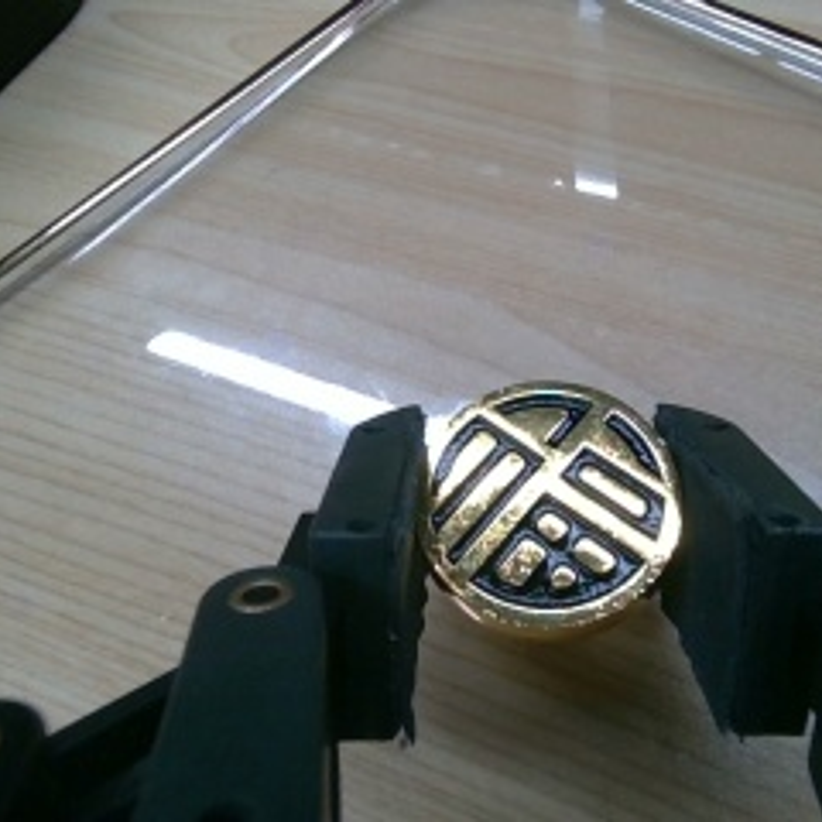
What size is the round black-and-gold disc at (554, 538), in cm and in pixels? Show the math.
Actual size ≈ 2.9 cm
Endpoints: (554, 385), (554, 635)
Size in the image = 635 - 385 = 250 px
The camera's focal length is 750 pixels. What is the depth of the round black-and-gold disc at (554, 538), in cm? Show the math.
Depth = focal length × actual size / size in the image = 750 × 2.9 / 250 = 8.7 cm
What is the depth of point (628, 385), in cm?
13.4
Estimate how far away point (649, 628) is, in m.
0.114
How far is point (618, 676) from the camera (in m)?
0.111
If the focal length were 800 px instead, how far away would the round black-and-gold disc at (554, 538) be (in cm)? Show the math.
Depth = focal length × actual size / size in the image = 800 × 2.9 / 250 = 9.3 cm
